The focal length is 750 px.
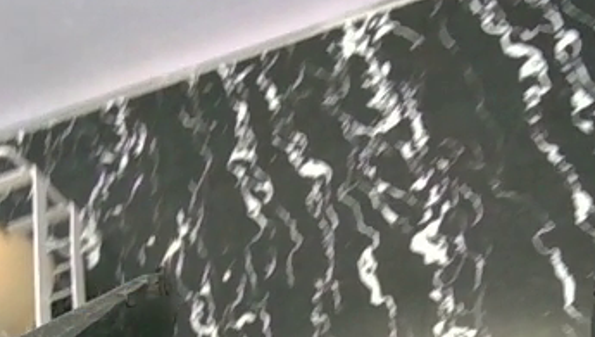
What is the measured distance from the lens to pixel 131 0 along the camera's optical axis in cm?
78.0

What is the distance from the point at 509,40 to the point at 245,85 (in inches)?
10.46

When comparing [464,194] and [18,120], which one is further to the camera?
[18,120]

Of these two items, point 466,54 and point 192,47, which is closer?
point 466,54

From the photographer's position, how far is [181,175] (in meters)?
0.728

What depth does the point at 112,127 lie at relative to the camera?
802 millimetres

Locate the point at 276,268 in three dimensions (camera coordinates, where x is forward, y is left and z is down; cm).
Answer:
(62.9, 1.5, 8.4)

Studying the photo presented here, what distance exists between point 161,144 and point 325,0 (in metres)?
0.222

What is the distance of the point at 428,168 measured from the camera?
640 mm

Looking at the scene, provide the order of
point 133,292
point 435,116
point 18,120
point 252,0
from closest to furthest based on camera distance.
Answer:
point 133,292, point 435,116, point 252,0, point 18,120

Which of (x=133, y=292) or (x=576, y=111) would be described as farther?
(x=576, y=111)

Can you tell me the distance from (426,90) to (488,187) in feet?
0.419

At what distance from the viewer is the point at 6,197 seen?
777mm

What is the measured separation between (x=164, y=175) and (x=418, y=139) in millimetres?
245

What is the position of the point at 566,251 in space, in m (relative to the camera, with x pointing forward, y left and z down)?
(0.548, -0.206, 0.063)

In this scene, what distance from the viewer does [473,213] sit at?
598 millimetres

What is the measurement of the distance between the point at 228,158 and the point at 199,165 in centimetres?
2.9

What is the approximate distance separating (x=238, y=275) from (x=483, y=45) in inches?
12.33

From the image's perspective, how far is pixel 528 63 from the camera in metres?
0.673

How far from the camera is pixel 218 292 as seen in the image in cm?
63.5

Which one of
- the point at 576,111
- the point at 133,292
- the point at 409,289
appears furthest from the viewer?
the point at 576,111

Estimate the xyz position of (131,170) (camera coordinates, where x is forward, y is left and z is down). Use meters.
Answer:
(0.754, 0.155, 0.003)

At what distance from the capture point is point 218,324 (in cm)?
61.6
